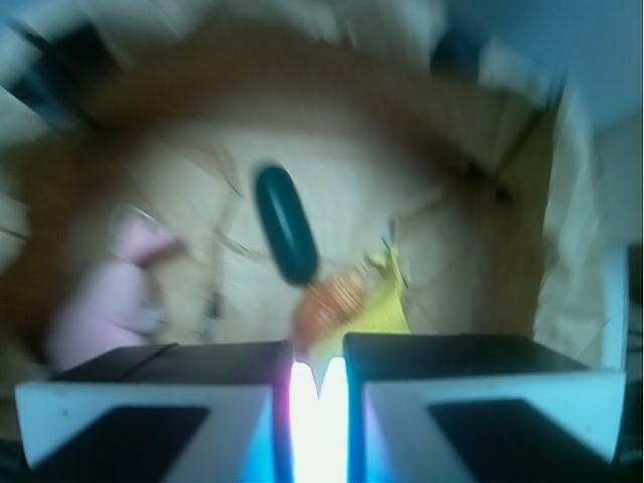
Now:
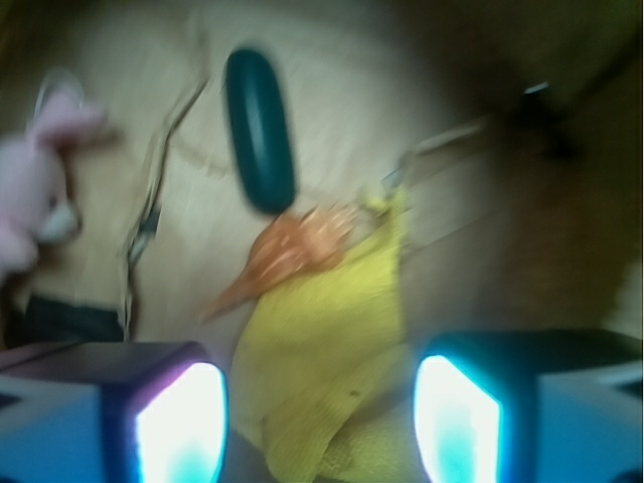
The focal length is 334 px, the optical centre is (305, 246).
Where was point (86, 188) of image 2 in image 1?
[165, 289]
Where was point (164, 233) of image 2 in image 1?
[230, 312]
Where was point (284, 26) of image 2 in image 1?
[286, 145]
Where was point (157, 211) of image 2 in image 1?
[222, 297]
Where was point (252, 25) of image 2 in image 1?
[263, 149]
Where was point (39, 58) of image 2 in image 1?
[110, 199]
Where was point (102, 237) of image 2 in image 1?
[183, 324]
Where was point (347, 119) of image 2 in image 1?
[345, 200]
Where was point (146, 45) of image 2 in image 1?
[190, 177]
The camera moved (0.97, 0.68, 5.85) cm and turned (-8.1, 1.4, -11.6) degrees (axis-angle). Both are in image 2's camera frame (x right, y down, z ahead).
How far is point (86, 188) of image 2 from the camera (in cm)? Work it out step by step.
Match in image 1: (165, 289)
Lens distortion: too large to triangulate
Depth ≈ 16.0 cm
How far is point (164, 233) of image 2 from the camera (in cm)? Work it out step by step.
Match in image 1: (230, 312)
Lens distortion: small
With the camera's turn undone = (230, 312) rotated by (8.1, -1.4, 11.6) degrees = (216, 248)
Disparity in x = 216 - 164 = 52 px
Pixels from centre = 216 - 305 = -89 px
Depth = (focal length × move right - pixels from centre × move ahead) / disparity = (334 × 0.97 - (-89) × 5.85) / 52 = (323.98 - (-520.65)) / 52 = 844.63 / 52 = 16.2 cm
